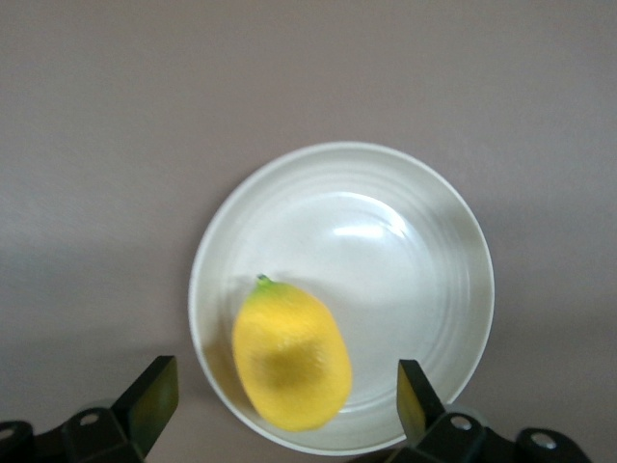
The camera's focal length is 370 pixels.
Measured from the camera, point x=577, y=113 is 28.7 cm away.
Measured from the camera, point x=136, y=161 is 23.2 cm away.
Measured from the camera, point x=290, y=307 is 20.7 cm away.
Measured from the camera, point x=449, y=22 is 26.6 cm away.
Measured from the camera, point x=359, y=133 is 25.7 cm away.
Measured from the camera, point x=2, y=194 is 21.9 cm away.
